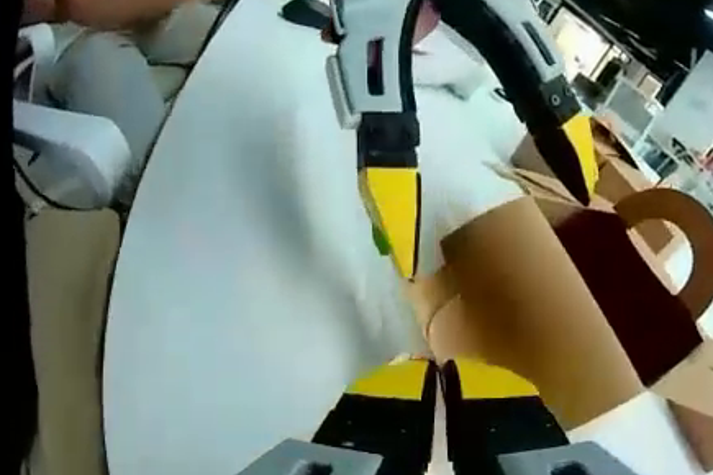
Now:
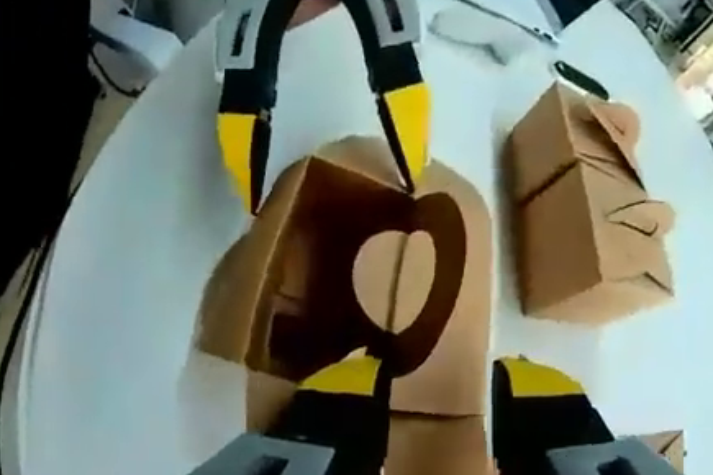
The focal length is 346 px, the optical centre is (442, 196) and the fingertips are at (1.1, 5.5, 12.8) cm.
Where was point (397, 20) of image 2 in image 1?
[546, 54]
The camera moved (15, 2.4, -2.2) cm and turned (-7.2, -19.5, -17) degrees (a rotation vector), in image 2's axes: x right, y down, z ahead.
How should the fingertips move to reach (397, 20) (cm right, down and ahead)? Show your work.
Same point in image 1: (546, 54)
Lens distortion: noticeable, but triangulation still works here
With the camera's turn undone = (546, 54) rotated by (7.2, 19.5, 17) degrees = (767, 31)
Shift in x = 767 - 397 = 370 px
Pixels from centre = 767 - 442 = 325 px
Depth = (focal length × move right - pixels from centre × move ahead) / shift = (346 × 15 - 325 × (-2.2)) / 370 = (5190 - (-715)) / 370 = 5905 / 370 = 16.0 cm
Right of the camera ≈ -2.3 cm
Down from the camera ≈ -9.1 cm
Offset = (right, down, depth) - fingertips = (-2.3, -9.1, 16.0) - (1.1, 5.5, 12.8) = (-3.4, -14.6, 3.2) cm
Between the fingers? no
